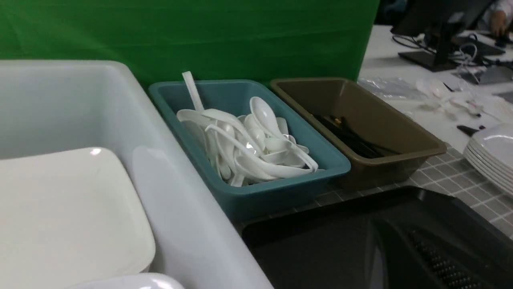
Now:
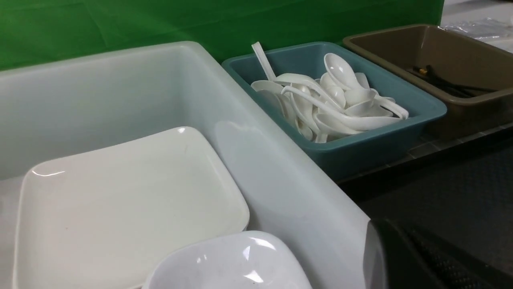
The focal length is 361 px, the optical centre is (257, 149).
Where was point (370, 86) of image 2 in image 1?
[289, 132]
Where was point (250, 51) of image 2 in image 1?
[180, 79]
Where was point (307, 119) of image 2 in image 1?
[228, 157]
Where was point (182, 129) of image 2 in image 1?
[97, 150]
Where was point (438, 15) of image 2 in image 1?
[357, 70]
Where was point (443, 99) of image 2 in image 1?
[349, 157]
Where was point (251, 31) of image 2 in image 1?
[183, 59]
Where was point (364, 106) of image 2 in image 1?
[280, 155]
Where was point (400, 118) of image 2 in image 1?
[310, 169]
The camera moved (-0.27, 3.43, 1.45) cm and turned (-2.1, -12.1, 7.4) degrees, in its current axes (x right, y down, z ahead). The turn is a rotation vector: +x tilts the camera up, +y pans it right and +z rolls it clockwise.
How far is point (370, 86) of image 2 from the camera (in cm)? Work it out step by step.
In image 1: (289, 132)
Lens distortion: small
With the camera's turn undone = (289, 132) rotated by (2.1, 12.1, -7.4) degrees = (365, 108)
Shift in y = 108 - 86 = 22 px
Pixels from centre = 108 - 149 = -41 px
Depth = (focal length * move down - pixels from centre * move ahead) / shift = (361 * 3.43 - (-41) * 1.45) / 22 = (1238.23 - (-59.45)) / 22 = 1297.68 / 22 = 59.0 cm
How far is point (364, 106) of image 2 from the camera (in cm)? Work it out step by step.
In image 1: (280, 155)
Lens distortion: small
With the camera's turn undone = (280, 155) rotated by (2.1, 12.1, -7.4) degrees = (358, 134)
Shift in y = 134 - 106 = 28 px
Pixels from centre = 134 - 149 = -15 px
Depth = (focal length * move down - pixels from centre * move ahead) / shift = (361 * 3.43 - (-15) * 1.45) / 28 = (1238.23 - (-21.75)) / 28 = 1259.98 / 28 = 45.0 cm
